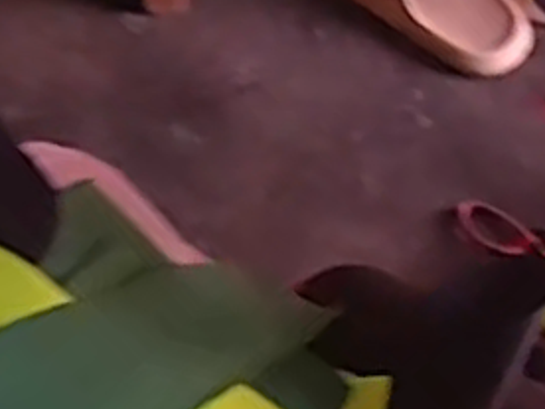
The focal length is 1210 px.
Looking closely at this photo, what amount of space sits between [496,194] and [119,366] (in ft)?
2.00

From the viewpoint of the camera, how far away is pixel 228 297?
0.44m

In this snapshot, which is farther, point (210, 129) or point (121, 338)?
point (210, 129)

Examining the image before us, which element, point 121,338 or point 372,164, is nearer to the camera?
point 121,338

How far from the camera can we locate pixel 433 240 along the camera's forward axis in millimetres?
941

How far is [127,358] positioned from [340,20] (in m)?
0.70

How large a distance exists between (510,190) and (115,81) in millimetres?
346

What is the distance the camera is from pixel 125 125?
101.8cm

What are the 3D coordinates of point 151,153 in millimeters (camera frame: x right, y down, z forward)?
(-98, -42, 999)

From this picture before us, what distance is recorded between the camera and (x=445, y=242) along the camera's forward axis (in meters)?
0.94

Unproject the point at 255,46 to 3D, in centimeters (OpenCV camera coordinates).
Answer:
(-1.4, -13.6, 104.3)

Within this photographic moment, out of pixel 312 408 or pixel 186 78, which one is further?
pixel 186 78

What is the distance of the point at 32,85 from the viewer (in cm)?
104.2

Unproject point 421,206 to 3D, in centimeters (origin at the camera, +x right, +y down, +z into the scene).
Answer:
(12.0, 0.1, 96.1)

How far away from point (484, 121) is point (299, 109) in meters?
0.16

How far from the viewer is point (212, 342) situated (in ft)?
1.39

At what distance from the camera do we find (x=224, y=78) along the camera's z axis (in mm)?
1022

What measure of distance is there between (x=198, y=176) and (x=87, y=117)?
0.379 feet

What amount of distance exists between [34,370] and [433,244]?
57.7cm

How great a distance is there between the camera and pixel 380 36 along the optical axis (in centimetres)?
106.2

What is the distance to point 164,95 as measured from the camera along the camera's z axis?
102.6cm
